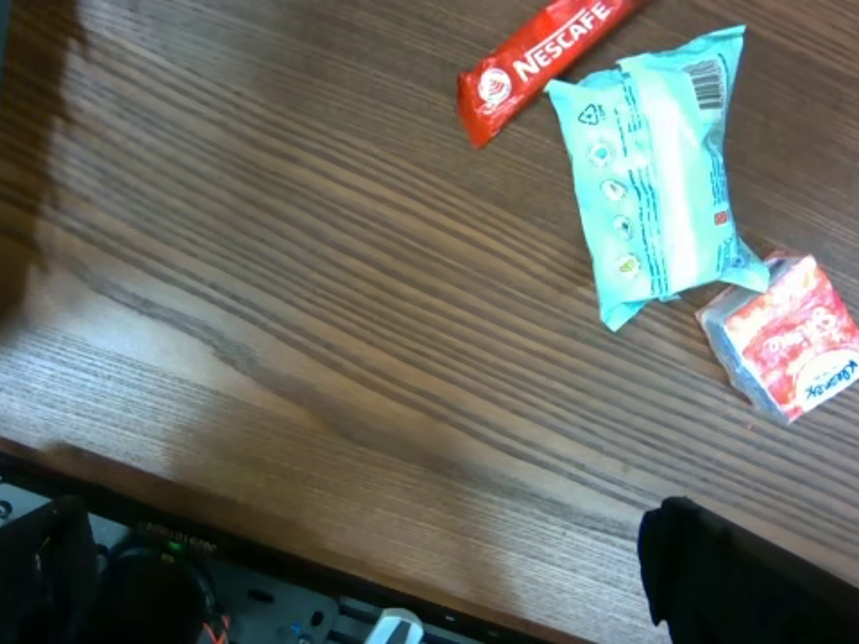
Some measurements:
- the barcode alignment move from the gripper's centerline: right: 14 cm, up: 6 cm
- the barcode along-axis distance ahead of gripper: 20 cm
- the red Nescafe stick sachet up/down offset (gripper frame): up: 6 cm
- the red Nescafe stick sachet sideways correction: right: 6 cm
